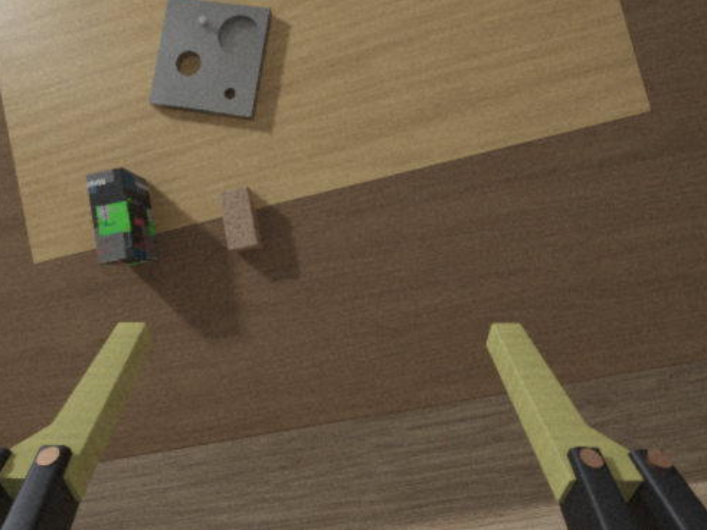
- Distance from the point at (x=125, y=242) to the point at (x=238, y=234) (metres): 0.10
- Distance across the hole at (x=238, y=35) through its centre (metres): 0.04
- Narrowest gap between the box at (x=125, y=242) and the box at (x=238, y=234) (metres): 0.07
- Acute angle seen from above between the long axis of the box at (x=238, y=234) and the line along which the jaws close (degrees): 80
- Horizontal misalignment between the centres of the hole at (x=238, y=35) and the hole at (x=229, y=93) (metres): 0.06
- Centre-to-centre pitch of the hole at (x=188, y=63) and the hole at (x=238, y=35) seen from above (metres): 0.06
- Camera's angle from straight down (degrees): 2
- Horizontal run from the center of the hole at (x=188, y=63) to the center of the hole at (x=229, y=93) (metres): 0.05
